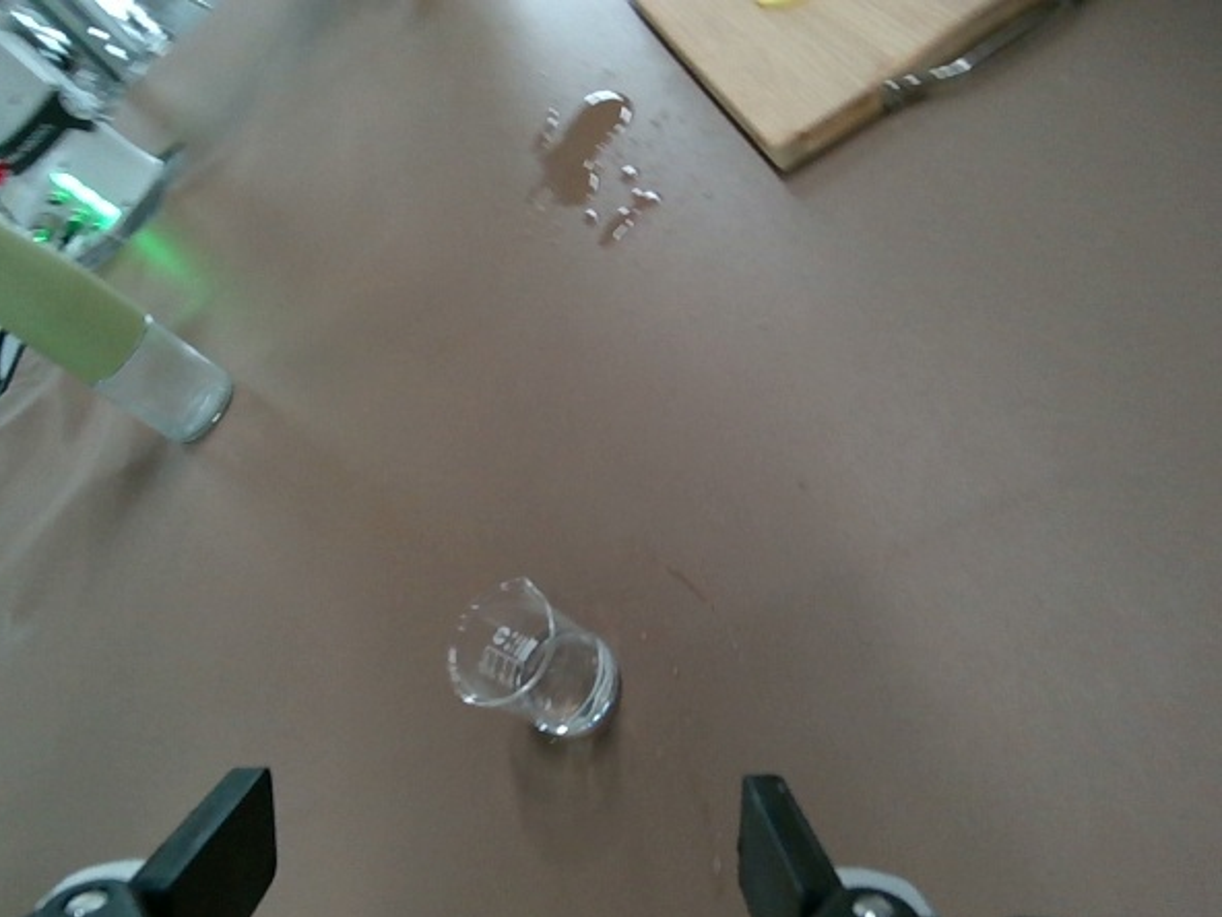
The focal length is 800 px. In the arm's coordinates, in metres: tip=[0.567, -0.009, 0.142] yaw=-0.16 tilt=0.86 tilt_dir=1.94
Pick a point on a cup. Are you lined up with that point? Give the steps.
Cup: pixel (572, 686)
Spot straight below the gripper: (754, 885)
Error right in the picture ~ -0.060 m
Error up in the picture ~ 0.076 m
Picture right, in the arm's axes = (cos(yaw), sin(yaw)) = (cos(-0.16), sin(-0.16)) = (0.987, -0.159)
Picture up, in the arm's axes = (-sin(yaw), cos(yaw)) = (0.159, 0.987)
Move = error right * picture right + error up * picture up = -0.060 * (0.987, -0.159) + 0.076 * (0.159, 0.987) = (-0.047, 0.085) m
New position = tip + move = (0.567, -0.009) + (-0.047, 0.085) = (0.520, 0.076) m
Length of the move = sqrt((-0.047)**2 + 0.085**2) = 0.097 m
Lined up (within 0.02 m)? 0.097 >= 0.02, so no
